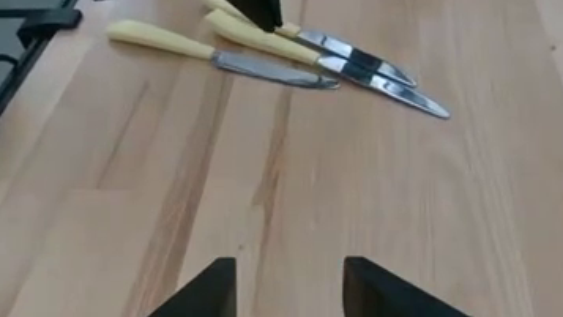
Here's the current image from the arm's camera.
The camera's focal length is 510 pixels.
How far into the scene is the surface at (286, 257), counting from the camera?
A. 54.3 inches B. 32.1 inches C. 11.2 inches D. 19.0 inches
C. 11.2 inches
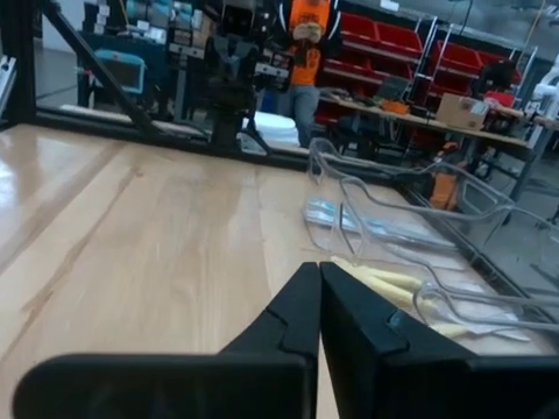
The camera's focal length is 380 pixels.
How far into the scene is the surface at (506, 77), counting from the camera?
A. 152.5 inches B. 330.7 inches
A. 152.5 inches
